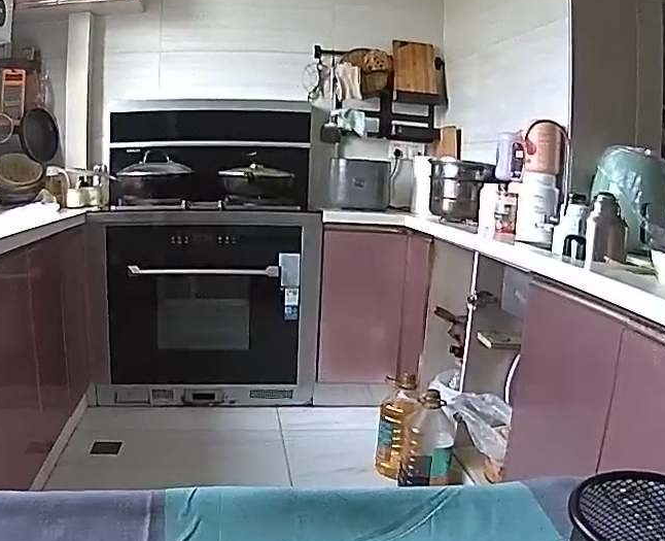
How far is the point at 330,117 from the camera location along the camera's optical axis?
9.561ft

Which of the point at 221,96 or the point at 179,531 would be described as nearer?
the point at 179,531

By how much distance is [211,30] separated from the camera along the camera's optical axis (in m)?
2.80

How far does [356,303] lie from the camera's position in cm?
254.6

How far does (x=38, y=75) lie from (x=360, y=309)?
1.81 m

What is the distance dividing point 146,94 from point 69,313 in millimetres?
1141

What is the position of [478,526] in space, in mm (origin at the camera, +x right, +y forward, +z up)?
(99, 389, -166)

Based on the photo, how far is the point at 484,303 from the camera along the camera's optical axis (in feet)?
6.13

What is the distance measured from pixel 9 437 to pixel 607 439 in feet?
4.64

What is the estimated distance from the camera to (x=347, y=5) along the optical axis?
2.87 m

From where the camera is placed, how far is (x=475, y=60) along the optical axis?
2599 millimetres

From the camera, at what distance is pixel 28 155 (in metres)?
2.60

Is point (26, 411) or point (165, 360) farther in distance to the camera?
point (165, 360)

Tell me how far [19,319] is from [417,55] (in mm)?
2172

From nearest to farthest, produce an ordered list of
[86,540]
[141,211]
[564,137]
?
[86,540], [564,137], [141,211]

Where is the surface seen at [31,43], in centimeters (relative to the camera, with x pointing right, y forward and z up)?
(-136.6, 261.7, 112.5)

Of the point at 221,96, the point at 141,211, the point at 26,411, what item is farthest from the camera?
the point at 221,96

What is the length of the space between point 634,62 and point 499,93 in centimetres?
61.5

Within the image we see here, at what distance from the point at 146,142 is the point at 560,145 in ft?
5.73

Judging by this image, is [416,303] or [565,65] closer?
[565,65]

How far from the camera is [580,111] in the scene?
183.8 cm

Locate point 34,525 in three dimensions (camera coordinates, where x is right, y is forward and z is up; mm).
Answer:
(-187, 342, -154)

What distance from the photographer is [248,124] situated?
278.2 centimetres
